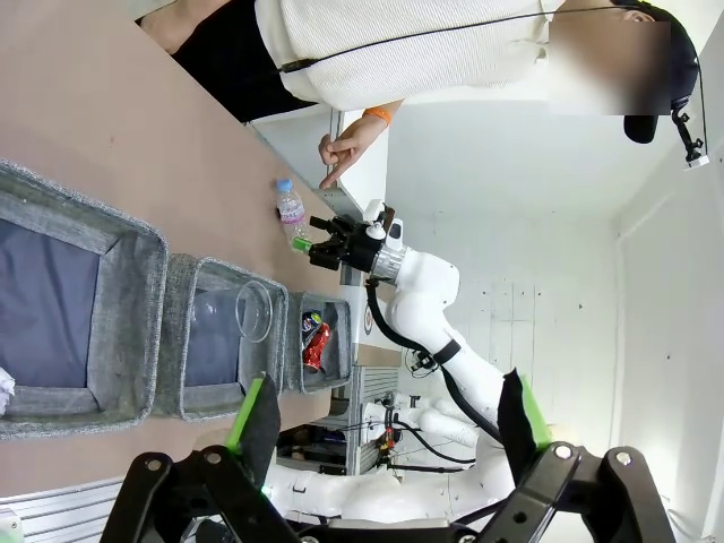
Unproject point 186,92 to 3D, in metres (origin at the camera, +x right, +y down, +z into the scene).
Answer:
(-0.281, -0.287, 0.553)

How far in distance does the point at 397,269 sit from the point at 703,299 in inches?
83.95

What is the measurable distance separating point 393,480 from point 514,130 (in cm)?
214.3

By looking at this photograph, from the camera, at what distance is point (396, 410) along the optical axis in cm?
211.4

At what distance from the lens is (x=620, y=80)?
0.539 metres

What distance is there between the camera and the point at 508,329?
3399 mm

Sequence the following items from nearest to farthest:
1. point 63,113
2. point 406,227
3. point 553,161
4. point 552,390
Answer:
point 63,113 → point 553,161 → point 552,390 → point 406,227

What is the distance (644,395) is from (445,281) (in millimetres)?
2655

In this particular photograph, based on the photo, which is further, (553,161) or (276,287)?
(553,161)

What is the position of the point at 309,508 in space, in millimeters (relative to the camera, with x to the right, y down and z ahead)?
(-139, 566, 889)

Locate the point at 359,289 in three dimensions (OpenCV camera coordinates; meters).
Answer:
(-0.036, 0.062, 2.065)

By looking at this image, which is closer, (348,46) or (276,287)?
(348,46)

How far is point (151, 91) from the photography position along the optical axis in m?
0.482

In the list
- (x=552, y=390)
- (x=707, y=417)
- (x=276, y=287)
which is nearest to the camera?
(x=276, y=287)

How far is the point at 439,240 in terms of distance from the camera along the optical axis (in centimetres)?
370.9

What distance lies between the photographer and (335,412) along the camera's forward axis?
2024 mm

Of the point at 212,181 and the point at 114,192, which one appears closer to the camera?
the point at 114,192

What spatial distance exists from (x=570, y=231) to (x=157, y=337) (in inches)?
143.68

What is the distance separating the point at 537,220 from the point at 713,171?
6.159 ft

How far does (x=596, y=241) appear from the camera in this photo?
3299 millimetres

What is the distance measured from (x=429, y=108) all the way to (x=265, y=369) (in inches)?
77.80

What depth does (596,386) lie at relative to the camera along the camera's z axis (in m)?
3.077

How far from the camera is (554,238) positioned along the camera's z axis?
11.200ft
